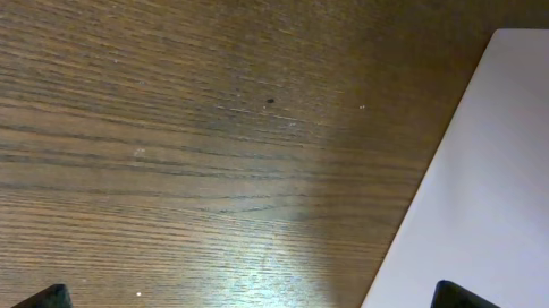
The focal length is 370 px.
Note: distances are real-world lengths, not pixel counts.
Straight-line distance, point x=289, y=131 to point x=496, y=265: 10.5 centimeters.
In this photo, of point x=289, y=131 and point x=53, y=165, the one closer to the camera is point x=53, y=165.
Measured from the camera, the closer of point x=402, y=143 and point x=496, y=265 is point x=496, y=265.
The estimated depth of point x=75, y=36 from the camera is 12.0 centimeters.
